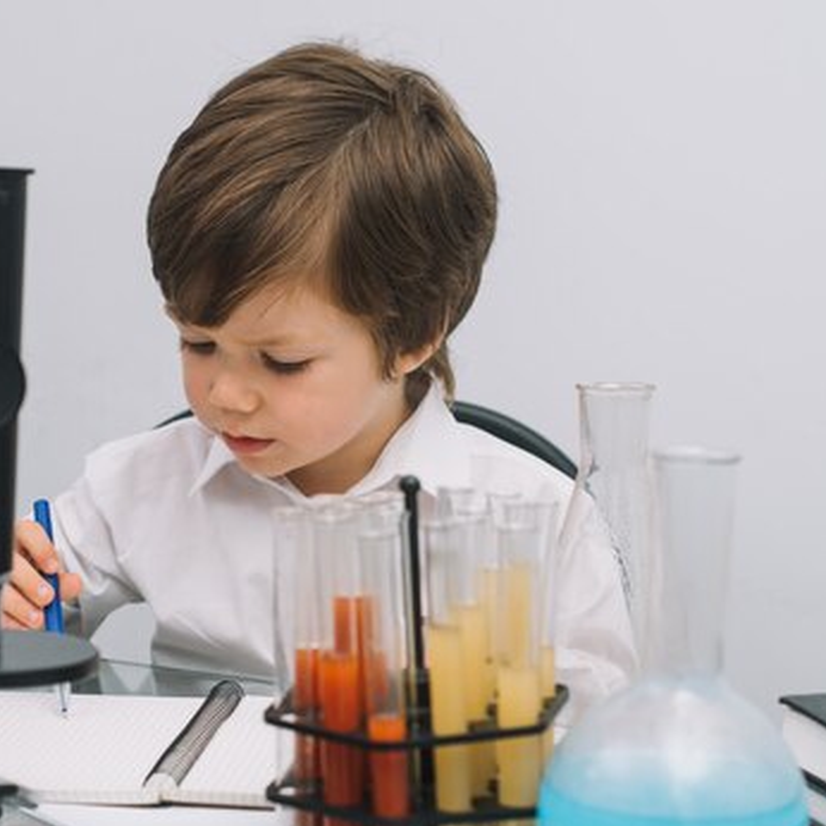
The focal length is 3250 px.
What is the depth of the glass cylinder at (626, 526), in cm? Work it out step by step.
Edges: (640, 383), (635, 655)
Real span ≈ 12.4 cm
Span in the image = √((640 - 635)² + (655 - 383)²) = 272 px
Distance from the camera = focal length × real span / span in the image = 3250 × 12.4 / 272 = 148.2 cm
